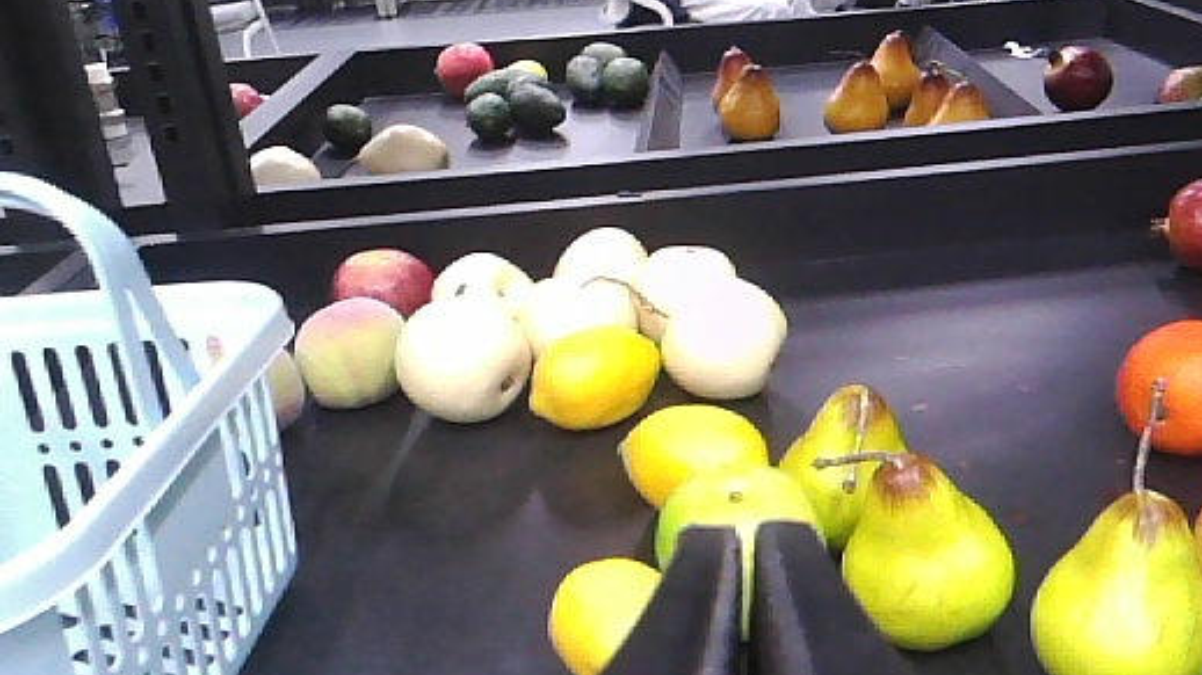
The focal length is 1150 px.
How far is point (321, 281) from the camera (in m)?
0.963
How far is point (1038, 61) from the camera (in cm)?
163.1
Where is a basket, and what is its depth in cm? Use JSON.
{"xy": [147, 525], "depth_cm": 44.0}
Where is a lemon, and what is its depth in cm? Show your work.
Pixel: (595, 374)
Edge pixels: (532, 376), (657, 376)
Apparent size = 657 - 532 = 125 px
Physical size ~ 8.0 cm
Distance = focal length * physical size / apparent size = 1150 * 8.0 / 125 = 73.6 cm
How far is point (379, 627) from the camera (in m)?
0.570
